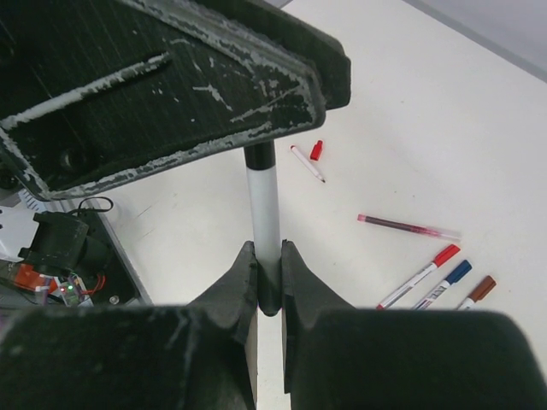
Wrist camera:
farther object (pixel (367, 247) | pixel (217, 192)): pixel (217, 192)
farther from lens, pixel (214, 27) or pixel (365, 259): pixel (365, 259)
pixel (514, 114) camera depth (centimeters): 51.6
sensor-to-pixel (467, 155) distance (centimeters): 50.5
depth reading for pixel (388, 289) (centimeters): 45.4
